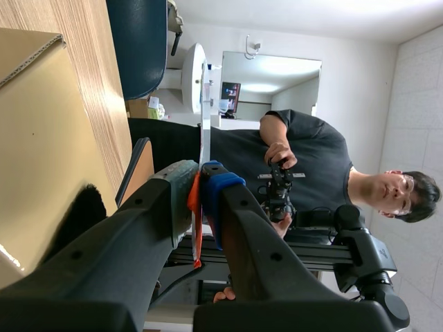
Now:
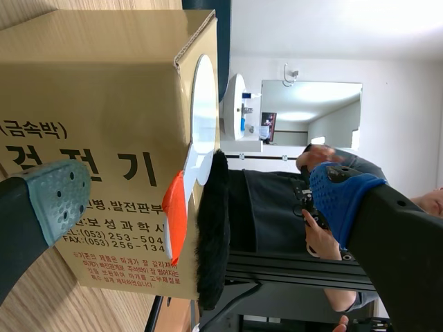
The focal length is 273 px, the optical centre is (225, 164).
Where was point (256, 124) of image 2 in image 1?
[216, 97]
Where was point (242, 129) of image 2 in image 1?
[201, 102]
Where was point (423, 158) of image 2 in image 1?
[372, 136]
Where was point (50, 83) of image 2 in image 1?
out of view
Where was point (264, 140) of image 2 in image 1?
[224, 114]
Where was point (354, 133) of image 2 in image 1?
[313, 108]
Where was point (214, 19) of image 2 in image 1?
[58, 46]
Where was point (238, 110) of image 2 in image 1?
[197, 82]
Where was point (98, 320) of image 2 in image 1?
out of view
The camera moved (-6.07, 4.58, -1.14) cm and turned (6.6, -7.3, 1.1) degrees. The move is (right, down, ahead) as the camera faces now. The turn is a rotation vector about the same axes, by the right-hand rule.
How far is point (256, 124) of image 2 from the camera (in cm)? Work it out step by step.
Same point in image 1: (216, 97)
Lens distortion: small
Corrected for the turn = (216, 97) rotated by (-6.6, 7.3, -1.1) degrees = (250, 129)
Shift in x = 250 - 256 = -6 px, too small to triangulate
Depth ≈ 244.1 cm
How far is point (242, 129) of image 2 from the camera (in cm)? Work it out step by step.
Same point in image 1: (201, 102)
Lens distortion: small
Corrected for the turn = (201, 102) rotated by (-6.6, 7.3, -1.1) degrees = (235, 135)
Shift in x = 235 - 242 = -7 px, too small to triangulate
Depth ≈ 241.1 cm
